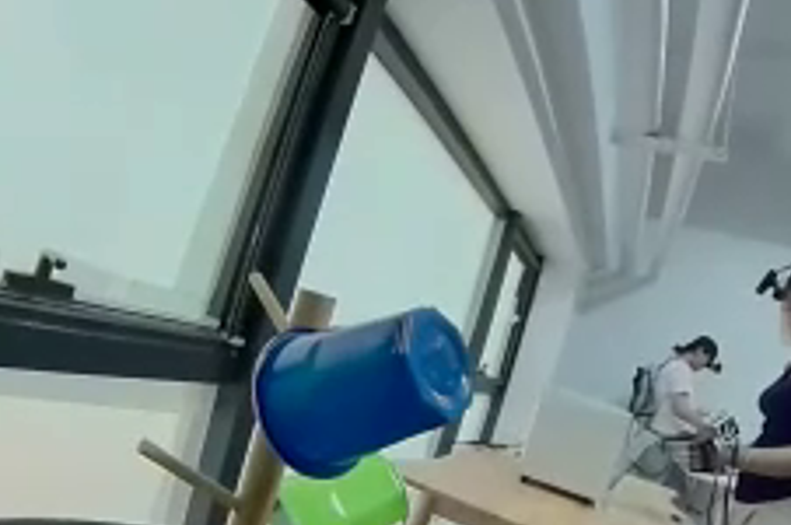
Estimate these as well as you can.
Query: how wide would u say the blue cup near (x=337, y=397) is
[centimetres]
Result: 5.0 centimeters
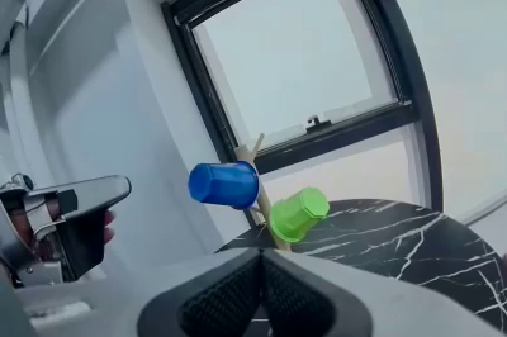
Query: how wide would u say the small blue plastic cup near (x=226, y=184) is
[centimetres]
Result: 5.1 centimeters
